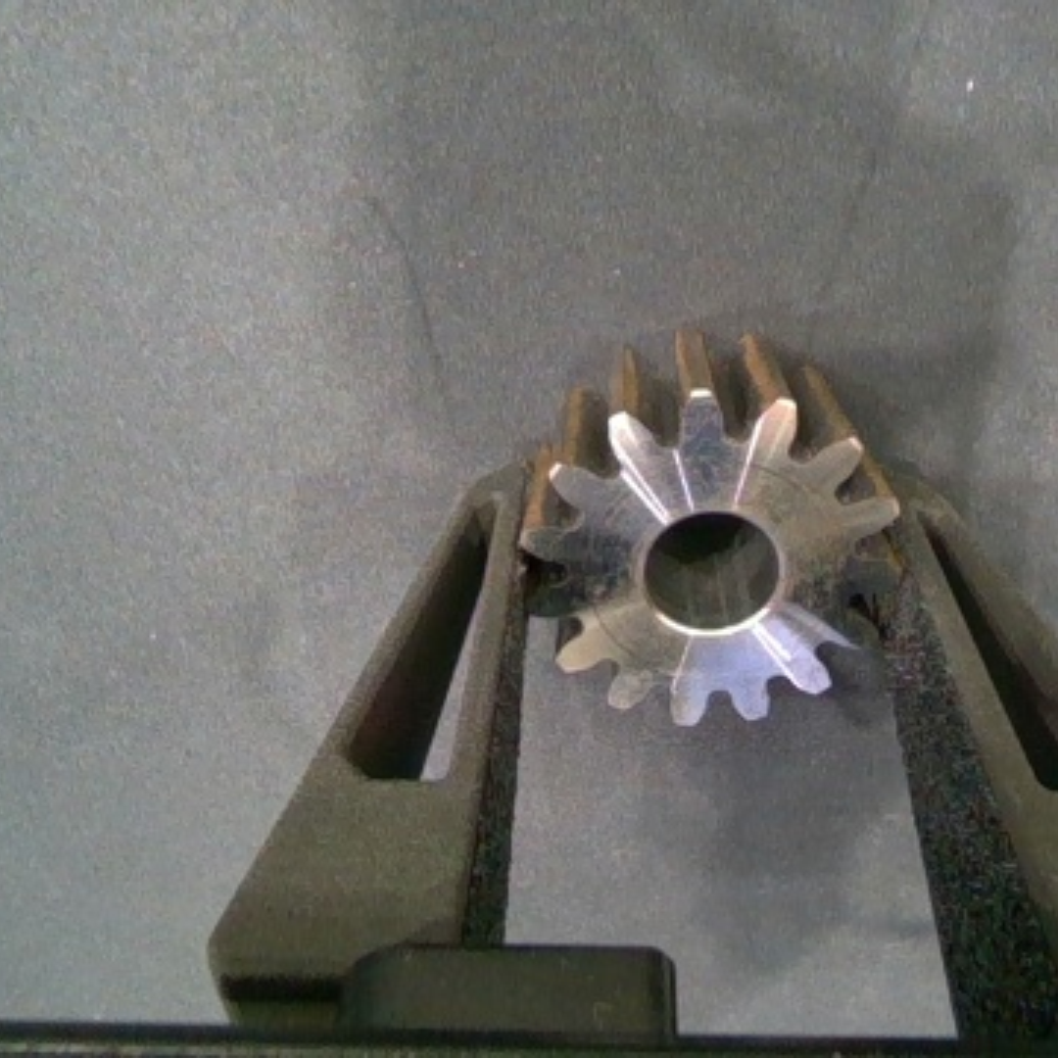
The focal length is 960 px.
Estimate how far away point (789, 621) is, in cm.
11.4
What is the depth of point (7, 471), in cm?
12.8
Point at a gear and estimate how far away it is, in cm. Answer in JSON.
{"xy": [697, 556], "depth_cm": 12.1}
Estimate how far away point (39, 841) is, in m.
0.16
